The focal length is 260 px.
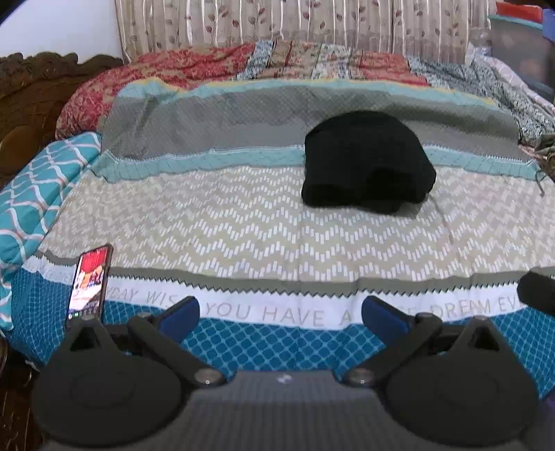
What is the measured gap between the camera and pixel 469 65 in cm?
81.9

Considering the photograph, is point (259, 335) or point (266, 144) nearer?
point (259, 335)

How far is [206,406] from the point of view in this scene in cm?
4.7

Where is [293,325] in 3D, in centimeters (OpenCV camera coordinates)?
(1.0, 9.0, 25.7)

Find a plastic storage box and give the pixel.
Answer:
(520, 44)

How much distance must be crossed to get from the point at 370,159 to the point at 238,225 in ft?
0.71

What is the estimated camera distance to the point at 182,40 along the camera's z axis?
1.01 meters

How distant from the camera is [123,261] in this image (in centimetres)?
34.6

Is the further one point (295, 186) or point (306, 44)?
point (306, 44)

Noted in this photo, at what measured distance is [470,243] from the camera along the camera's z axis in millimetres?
297

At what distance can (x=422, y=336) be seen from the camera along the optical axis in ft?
0.25

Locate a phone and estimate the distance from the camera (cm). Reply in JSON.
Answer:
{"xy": [88, 281], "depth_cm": 31.5}

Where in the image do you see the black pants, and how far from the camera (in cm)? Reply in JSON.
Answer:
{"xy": [367, 163], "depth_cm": 34.9}

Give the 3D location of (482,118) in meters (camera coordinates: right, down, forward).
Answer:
(0.575, -0.346, 0.524)

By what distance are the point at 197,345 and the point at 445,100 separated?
0.81 meters

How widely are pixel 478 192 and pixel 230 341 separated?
1.558 feet

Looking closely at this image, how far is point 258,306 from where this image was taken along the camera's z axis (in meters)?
0.28

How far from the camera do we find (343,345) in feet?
0.76

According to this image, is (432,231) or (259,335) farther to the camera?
(432,231)

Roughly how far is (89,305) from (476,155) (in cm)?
82.4

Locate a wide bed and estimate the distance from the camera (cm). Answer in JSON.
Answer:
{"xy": [242, 222], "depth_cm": 38.3}
